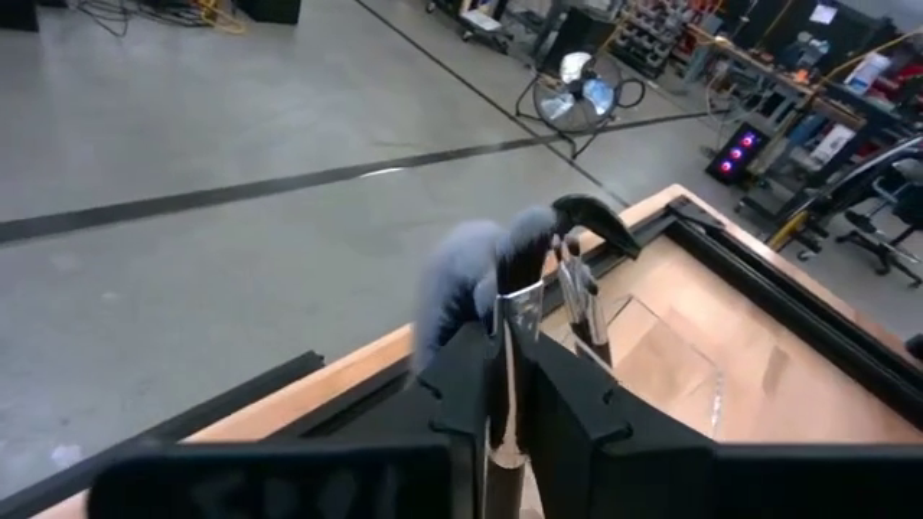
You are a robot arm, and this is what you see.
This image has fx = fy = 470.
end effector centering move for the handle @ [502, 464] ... 0.002 m to the left and 0.019 m down
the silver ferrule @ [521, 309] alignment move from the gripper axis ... 0.002 m to the right and 0.011 m up
